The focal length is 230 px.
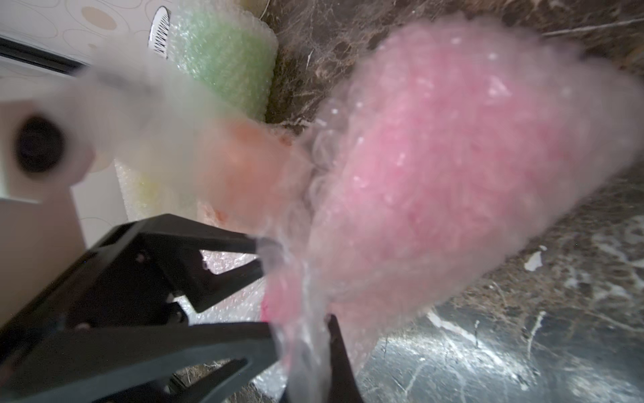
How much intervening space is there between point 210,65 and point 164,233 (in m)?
0.173

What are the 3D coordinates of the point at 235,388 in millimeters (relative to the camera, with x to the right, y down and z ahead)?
(-36, 73, 94)

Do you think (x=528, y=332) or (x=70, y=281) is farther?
(x=528, y=332)

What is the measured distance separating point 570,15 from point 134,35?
2.626 feet

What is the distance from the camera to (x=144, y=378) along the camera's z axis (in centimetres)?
7.4

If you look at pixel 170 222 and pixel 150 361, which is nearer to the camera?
pixel 150 361

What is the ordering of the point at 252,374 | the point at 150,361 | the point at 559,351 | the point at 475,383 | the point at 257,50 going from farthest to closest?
the point at 257,50
the point at 475,383
the point at 559,351
the point at 252,374
the point at 150,361

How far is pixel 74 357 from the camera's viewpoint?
70 millimetres

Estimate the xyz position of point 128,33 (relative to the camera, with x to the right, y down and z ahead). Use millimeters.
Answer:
(-472, -383, 554)

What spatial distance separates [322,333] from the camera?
8.2cm

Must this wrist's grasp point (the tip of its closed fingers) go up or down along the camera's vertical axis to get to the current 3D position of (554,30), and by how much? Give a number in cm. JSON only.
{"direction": "up", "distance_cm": 13.5}

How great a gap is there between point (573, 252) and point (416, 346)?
108 millimetres

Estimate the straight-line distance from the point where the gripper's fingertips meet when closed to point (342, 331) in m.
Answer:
0.050

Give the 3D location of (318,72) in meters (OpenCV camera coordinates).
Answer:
(-0.002, -0.118, 0.225)

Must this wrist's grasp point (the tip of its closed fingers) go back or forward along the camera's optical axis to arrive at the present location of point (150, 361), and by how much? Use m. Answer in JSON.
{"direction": "back", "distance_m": 0.021}

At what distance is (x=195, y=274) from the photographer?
14.3 cm

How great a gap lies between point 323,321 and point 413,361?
0.122 meters

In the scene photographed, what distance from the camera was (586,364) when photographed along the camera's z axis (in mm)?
113

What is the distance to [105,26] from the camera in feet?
1.745

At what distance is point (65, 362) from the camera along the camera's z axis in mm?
69

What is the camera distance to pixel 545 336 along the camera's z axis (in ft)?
0.402

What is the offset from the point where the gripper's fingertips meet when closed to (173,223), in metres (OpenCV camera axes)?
(-0.089, -0.037, 0.040)

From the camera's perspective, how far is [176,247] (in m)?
0.130

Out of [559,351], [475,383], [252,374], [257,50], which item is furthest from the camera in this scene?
[257,50]

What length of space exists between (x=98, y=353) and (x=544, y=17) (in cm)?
24.3

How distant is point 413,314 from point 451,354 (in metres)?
0.031
